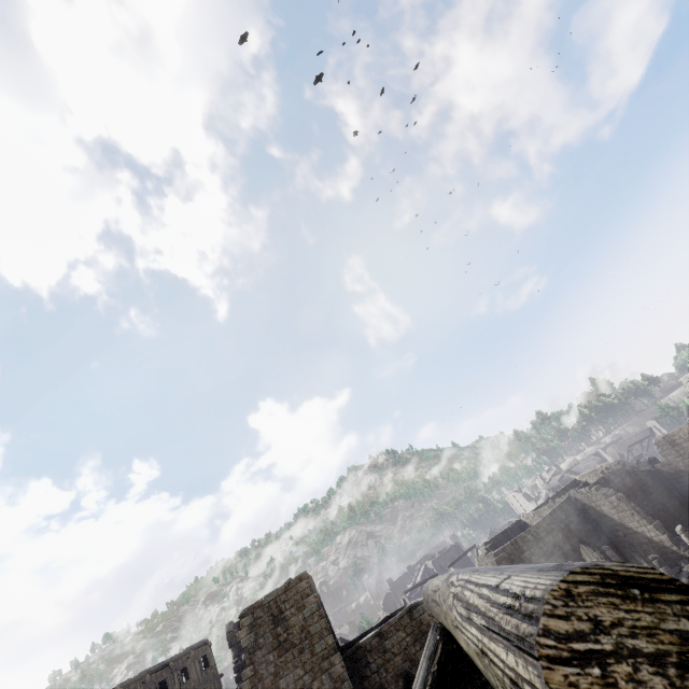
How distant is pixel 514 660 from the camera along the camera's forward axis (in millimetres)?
870

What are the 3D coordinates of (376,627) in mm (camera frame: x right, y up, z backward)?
(2084, -18547, -22609)

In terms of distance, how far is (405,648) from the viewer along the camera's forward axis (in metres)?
19.6

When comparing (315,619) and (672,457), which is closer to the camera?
(315,619)

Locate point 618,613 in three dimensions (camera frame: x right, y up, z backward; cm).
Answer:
(58, -57, -73)

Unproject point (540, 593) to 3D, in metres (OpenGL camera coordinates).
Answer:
(0.45, -0.57, -0.79)

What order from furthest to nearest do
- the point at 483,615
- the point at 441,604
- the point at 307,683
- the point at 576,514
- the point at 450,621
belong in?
1. the point at 576,514
2. the point at 307,683
3. the point at 441,604
4. the point at 450,621
5. the point at 483,615

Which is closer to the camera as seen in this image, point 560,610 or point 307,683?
point 560,610

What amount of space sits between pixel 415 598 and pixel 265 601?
48.8 meters

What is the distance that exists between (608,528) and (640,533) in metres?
2.67

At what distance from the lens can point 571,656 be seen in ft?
2.31

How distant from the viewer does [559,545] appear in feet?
96.2

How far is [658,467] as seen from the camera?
3344 cm

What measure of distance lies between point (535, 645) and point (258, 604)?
2442cm

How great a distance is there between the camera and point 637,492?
3247 centimetres

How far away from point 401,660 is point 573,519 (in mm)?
20664

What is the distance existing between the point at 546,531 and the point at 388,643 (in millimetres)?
18173

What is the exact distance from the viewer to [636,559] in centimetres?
2789

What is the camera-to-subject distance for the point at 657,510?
31609 mm

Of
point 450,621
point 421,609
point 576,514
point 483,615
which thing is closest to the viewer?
point 483,615

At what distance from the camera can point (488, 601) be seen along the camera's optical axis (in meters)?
1.17

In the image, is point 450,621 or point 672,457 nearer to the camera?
point 450,621

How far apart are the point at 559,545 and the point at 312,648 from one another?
22.7 meters
